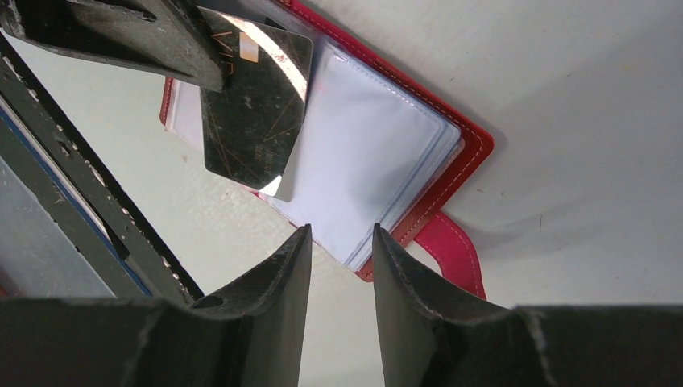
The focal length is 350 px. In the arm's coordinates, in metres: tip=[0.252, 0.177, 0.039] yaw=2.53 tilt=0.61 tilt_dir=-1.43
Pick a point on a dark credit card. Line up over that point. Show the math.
Dark credit card: at (252, 113)
Spot straight below the gripper: (357, 214)
Offset right in the picture ≈ -0.053 m
Offset up in the picture ≈ 0.042 m
Picture right, in the arm's axes = (cos(yaw), sin(yaw)) = (cos(2.53), sin(2.53)) = (-0.819, 0.574)
Picture up, in the arm's axes = (-sin(yaw), cos(yaw)) = (-0.574, -0.819)
Move = offset right * picture right + offset up * picture up = -0.053 * (-0.819, 0.574) + 0.042 * (-0.574, -0.819) = (0.019, -0.065) m
Target = tip + move = (0.252, 0.177) + (0.019, -0.065) = (0.271, 0.112) m
Distance to move = sqrt(0.019^2 + (-0.065)^2) = 0.068 m
Lined up before the move (within 0.02 m)? 0.068 >= 0.02, so no
